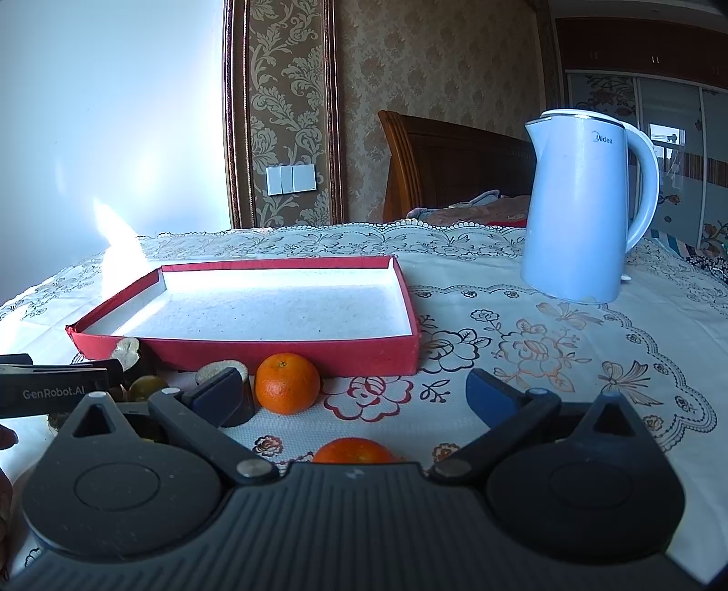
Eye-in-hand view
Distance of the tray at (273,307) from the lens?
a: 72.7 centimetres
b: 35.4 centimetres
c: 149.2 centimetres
b
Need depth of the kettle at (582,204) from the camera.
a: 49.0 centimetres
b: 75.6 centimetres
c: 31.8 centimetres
c
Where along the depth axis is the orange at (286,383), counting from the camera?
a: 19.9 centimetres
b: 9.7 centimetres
a
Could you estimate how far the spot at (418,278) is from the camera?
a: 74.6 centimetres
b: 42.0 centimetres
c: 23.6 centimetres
b
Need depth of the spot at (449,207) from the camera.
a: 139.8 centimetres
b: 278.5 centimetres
a
